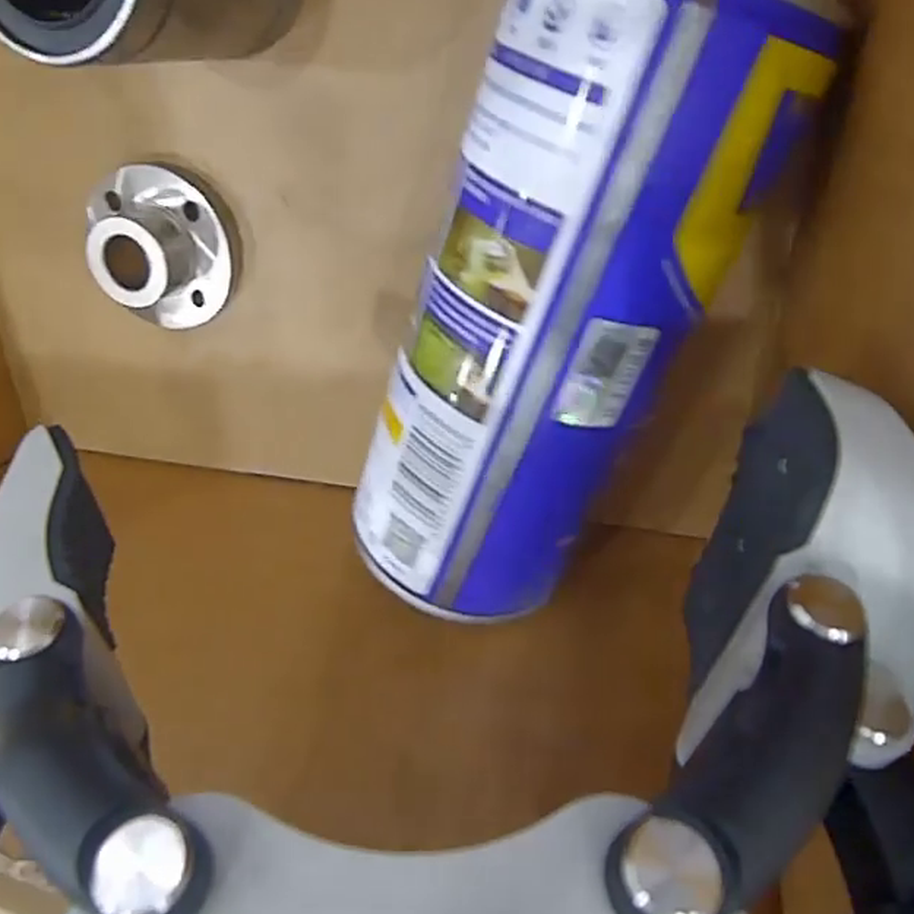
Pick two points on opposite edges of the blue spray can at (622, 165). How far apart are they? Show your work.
Actual span ~ 6.0 cm
Edge pixels: (480, 87), (747, 233)
Span in pixels = sqrt((747 - 480)**2 + (233 - 87)**2) = 304 px
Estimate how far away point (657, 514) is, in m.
0.220
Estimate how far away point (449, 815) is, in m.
0.150
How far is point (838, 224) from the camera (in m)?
0.140
